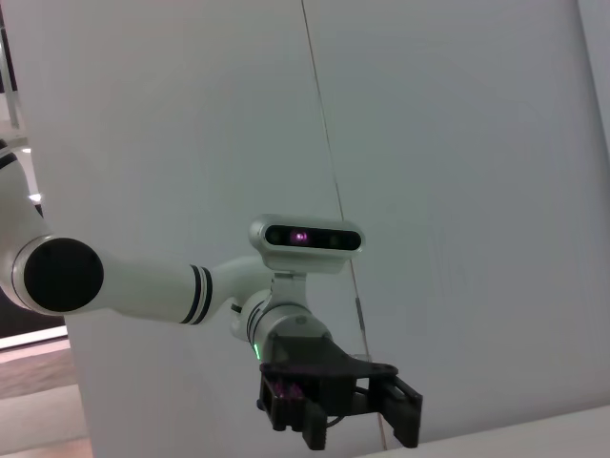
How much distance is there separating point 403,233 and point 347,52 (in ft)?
0.845

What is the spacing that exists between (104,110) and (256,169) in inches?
8.51

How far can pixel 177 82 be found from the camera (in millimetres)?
780

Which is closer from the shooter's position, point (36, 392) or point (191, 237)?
point (191, 237)

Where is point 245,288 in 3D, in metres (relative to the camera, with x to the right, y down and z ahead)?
(-0.066, 0.058, 0.572)

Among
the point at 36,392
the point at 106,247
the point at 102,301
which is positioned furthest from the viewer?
the point at 36,392

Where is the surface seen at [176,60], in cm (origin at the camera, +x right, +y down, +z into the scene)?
(-18.1, -22.8, 77.9)

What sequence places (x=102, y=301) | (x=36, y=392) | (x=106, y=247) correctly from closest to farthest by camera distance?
(x=102, y=301)
(x=106, y=247)
(x=36, y=392)

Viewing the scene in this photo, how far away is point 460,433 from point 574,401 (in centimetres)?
15.7

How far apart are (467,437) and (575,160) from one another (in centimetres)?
40.1

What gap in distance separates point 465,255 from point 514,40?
301mm

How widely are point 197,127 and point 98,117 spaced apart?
0.429 ft

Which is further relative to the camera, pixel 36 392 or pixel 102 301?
pixel 36 392

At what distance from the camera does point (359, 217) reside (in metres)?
0.789

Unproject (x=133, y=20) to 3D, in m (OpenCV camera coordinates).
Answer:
(-0.236, -0.279, 0.775)

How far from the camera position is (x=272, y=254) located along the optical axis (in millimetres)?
500

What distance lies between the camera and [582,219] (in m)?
0.790

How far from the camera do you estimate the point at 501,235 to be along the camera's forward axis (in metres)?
0.792

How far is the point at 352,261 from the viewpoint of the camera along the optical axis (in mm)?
785

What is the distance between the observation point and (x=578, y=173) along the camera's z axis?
794mm

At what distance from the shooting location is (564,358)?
78.4cm

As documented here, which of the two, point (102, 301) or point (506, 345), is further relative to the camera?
point (506, 345)

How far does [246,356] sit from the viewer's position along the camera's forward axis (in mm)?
779
